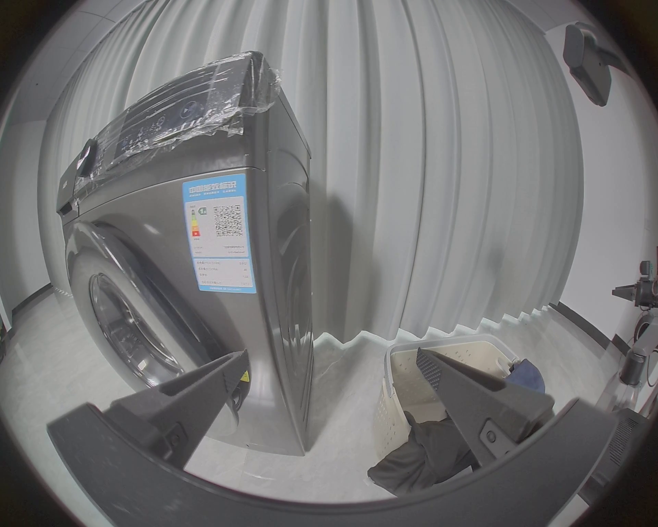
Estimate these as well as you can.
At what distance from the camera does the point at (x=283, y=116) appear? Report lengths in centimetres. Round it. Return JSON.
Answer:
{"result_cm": 18}
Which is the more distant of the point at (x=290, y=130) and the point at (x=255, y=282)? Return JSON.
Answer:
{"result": "point at (x=290, y=130)"}
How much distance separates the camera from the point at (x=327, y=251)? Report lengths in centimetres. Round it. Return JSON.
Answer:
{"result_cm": 75}
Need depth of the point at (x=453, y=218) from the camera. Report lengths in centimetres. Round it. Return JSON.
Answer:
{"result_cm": 65}
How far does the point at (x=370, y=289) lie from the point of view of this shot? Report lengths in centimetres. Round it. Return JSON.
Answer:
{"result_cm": 83}
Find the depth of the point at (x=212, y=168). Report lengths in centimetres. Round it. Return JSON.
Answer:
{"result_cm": 12}
